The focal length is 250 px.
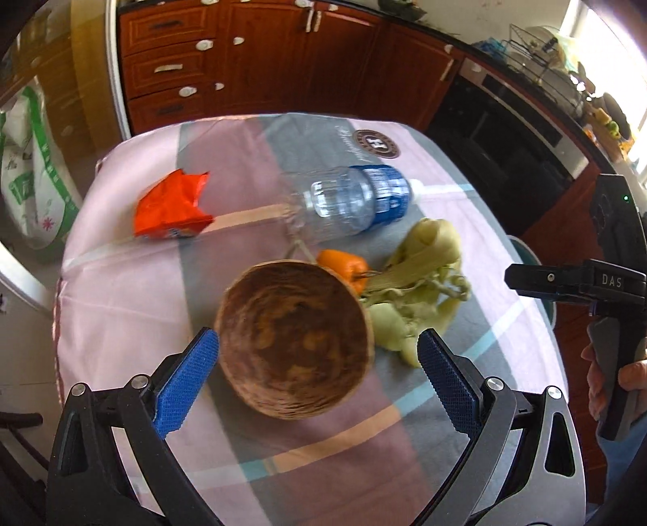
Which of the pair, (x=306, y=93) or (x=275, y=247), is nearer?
(x=275, y=247)

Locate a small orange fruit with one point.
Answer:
(343,270)

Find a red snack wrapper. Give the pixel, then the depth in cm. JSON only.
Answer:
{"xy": [172, 209], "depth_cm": 17.4}

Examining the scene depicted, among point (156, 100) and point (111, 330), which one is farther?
point (156, 100)

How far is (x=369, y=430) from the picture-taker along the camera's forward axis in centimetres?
15.3

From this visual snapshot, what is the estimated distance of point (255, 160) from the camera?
10.96 inches

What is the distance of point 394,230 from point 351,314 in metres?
0.14

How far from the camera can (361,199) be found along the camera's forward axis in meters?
0.20

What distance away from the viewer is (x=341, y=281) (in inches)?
6.18

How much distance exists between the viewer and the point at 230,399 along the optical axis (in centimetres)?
14.7

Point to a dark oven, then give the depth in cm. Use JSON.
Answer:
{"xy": [505, 134], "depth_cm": 57.7}

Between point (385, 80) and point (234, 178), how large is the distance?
118.9 centimetres

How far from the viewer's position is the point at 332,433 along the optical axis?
14.8 centimetres

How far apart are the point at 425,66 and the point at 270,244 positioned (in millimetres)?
1106

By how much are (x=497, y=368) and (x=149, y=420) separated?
298 millimetres

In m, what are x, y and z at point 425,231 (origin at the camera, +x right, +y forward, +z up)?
(0.094, 0.199, 0.026)

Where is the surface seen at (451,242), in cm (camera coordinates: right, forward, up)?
(11.6, 19.0, 1.7)

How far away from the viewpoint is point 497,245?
0.993 ft

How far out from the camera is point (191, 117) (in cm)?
92.0

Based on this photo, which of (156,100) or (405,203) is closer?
(405,203)
